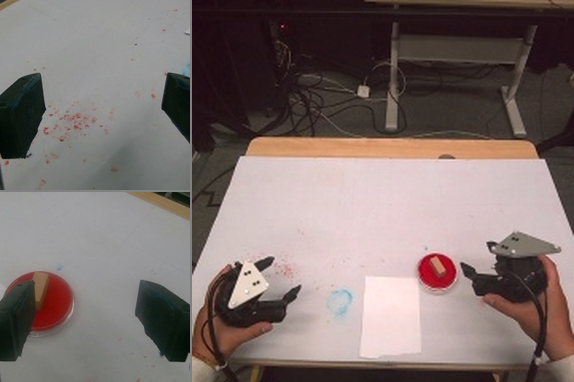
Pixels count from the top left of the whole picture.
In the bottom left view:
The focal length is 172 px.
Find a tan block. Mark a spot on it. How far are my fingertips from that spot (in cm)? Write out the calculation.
Where the fingertips would meet: at (86, 300), depth ≈ 11.2 cm
Tan block: at (41, 288), depth ≈ 18.0 cm
Forward = object depth − fingertip depth = 18.0 − 11.2 = 6.8 cm
Right of the fingertips ≈ -4.1 cm
Down from the fingertips ≈ -0.7 cm
Straight-line distance = √(forward² + right² + down²) = √(6.8² + (-4.1)² + (-0.7)²) = 8.0 cm
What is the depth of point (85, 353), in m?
0.178
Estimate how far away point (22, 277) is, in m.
0.205
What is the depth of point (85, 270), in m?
0.242
